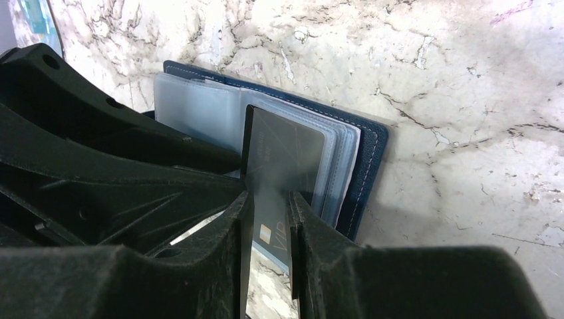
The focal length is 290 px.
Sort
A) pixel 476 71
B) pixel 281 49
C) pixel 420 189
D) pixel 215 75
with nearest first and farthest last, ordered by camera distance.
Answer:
pixel 476 71, pixel 420 189, pixel 281 49, pixel 215 75

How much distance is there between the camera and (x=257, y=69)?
16.5 cm

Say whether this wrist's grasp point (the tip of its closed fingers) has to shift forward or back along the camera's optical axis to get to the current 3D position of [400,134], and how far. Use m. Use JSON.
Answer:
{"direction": "back", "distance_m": 0.026}

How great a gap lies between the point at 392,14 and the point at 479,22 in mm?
31

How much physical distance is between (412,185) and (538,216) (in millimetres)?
43

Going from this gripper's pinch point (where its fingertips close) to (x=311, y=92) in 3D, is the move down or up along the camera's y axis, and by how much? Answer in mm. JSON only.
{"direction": "up", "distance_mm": 53}

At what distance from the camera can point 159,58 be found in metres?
0.223

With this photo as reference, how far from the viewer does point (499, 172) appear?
104 mm

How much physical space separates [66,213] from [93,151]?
31 millimetres

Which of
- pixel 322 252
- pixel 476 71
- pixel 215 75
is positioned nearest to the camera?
pixel 322 252

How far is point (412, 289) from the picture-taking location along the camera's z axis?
3.1 cm

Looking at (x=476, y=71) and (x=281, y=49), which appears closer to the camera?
(x=476, y=71)

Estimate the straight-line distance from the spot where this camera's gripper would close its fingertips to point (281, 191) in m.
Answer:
0.011

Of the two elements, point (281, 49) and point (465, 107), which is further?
point (281, 49)

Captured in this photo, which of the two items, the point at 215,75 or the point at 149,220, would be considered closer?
the point at 149,220

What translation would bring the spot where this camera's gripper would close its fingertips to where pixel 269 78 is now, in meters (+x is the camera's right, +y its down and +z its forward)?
(-0.001, -0.065, 0.011)

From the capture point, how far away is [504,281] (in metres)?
0.031

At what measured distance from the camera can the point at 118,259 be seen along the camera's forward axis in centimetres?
3.3

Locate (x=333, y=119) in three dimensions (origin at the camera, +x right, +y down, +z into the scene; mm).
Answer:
(23, -20, 136)

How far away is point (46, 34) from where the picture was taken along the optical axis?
36.6cm

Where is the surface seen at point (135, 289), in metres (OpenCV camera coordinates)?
(-0.018, 0.016, 0.035)

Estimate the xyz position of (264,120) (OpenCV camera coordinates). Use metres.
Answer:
(-0.011, -0.022, 0.154)

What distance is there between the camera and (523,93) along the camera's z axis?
9.5 centimetres

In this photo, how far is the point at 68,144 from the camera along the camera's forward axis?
12.2 centimetres

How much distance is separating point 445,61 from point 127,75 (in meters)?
0.262
